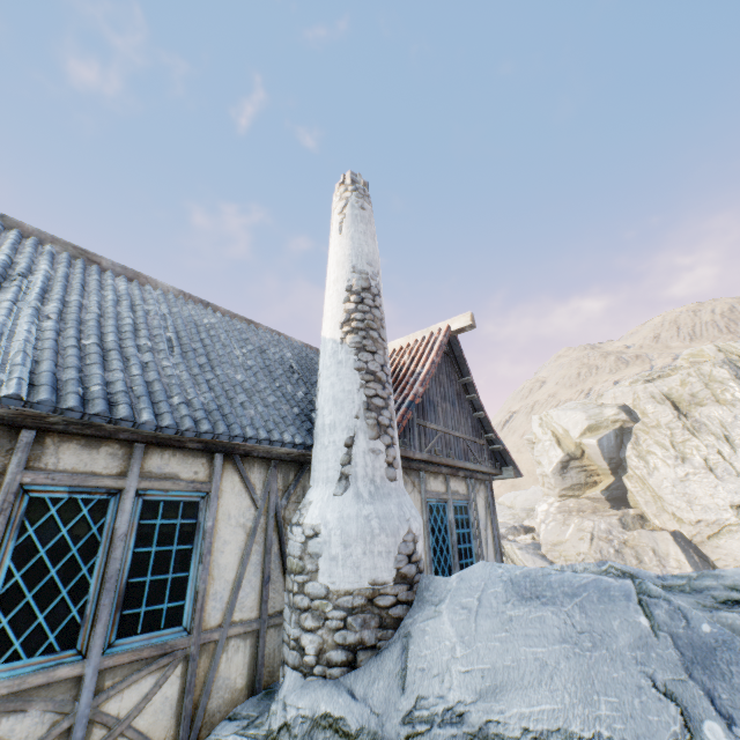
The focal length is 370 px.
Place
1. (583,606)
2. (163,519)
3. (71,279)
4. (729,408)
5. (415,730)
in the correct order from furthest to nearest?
(729,408), (71,279), (163,519), (583,606), (415,730)

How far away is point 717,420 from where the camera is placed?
2633 centimetres

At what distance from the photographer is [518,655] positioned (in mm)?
3178

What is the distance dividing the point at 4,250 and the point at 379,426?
5064mm

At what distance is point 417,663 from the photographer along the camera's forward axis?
338cm

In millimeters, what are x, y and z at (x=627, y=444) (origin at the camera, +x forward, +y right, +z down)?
(30438, 21164, 6135)

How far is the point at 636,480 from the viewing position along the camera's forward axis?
96.0ft

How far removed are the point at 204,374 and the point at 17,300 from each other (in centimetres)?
199

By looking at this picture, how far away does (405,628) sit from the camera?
12.2 feet

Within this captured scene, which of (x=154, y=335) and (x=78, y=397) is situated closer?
(x=78, y=397)

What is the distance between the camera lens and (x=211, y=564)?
3.99 meters

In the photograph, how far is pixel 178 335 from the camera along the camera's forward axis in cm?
545

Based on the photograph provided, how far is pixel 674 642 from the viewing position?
304cm

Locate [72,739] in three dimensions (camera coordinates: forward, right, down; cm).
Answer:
(284, -229, 284)

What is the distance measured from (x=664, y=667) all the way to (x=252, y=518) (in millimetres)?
4075

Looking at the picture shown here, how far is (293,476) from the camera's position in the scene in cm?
511

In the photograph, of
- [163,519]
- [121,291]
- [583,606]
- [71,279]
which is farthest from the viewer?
[121,291]

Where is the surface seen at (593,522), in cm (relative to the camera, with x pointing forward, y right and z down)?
(2883, 1743, 1185)

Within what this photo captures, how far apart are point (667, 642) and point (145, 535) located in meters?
4.71

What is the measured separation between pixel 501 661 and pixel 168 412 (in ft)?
12.5

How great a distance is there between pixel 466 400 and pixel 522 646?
17.6ft

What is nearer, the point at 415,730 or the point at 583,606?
the point at 415,730

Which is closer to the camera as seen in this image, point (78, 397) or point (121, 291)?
point (78, 397)
